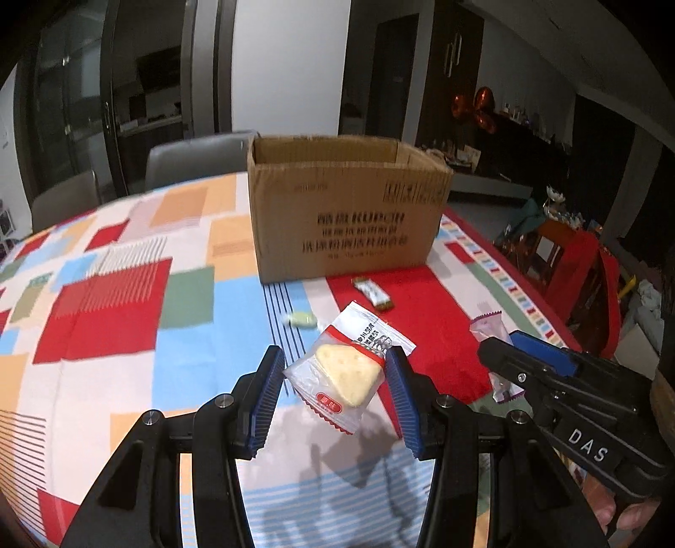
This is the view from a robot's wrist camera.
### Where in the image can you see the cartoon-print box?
I'd need a view that shows the cartoon-print box, and this one doesn't.

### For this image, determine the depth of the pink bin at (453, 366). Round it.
This photo doesn't show any pink bin.

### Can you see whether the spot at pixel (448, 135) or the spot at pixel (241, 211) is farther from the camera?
the spot at pixel (448, 135)

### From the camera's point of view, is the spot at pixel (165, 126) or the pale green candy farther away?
the spot at pixel (165, 126)

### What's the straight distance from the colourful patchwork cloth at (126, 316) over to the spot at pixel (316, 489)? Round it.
29 centimetres

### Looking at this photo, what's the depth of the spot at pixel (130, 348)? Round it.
22 centimetres

